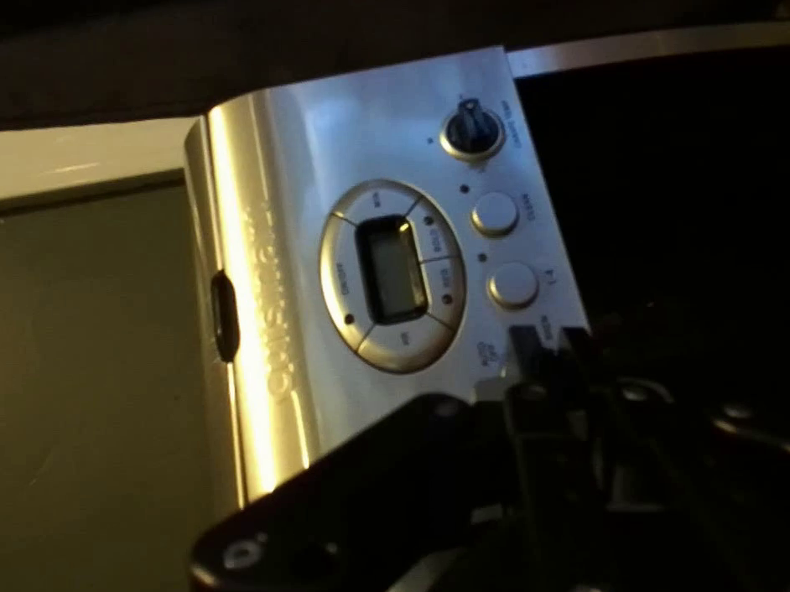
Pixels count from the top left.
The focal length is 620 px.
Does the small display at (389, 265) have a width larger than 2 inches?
no

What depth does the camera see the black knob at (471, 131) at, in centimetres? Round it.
20 centimetres

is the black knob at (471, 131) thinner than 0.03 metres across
yes

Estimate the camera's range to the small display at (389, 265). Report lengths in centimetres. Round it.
20 centimetres

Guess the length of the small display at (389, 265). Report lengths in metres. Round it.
0.03 metres

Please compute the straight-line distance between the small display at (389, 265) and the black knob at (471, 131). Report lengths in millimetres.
53 millimetres

